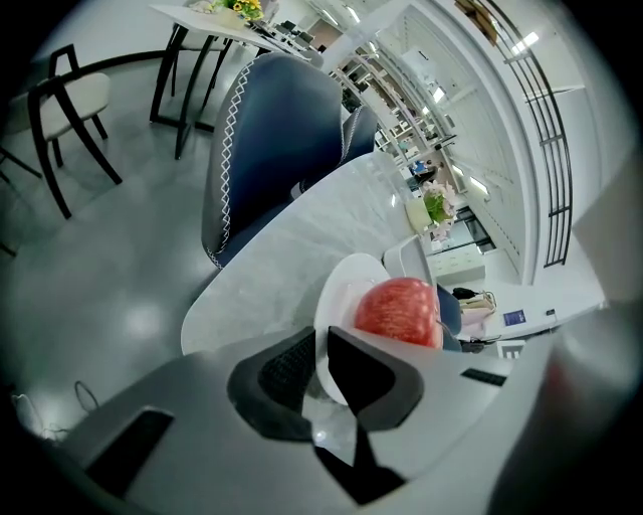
Which is closest to the camera between the point at x=288, y=150 and the point at x=448, y=207?
The point at x=288, y=150
Which is closest to the camera between the point at x=256, y=252 and the point at x=443, y=294?
The point at x=256, y=252
Which is closest to the camera between the point at x=279, y=302 and the point at x=310, y=295?
The point at x=279, y=302
From this vantage point, how far off is the point at x=192, y=238 in cm?
74.4 cm
How far are the point at x=256, y=252 and the point at x=192, y=238 from each other in cm?
95.1 cm
how far is the point at x=288, y=150 from the point at x=443, y=294 in real life
In cm, please.
116.4 cm
how far away is the point at x=448, y=207 from the point at x=279, y=302
In cm, please.
61.9 cm
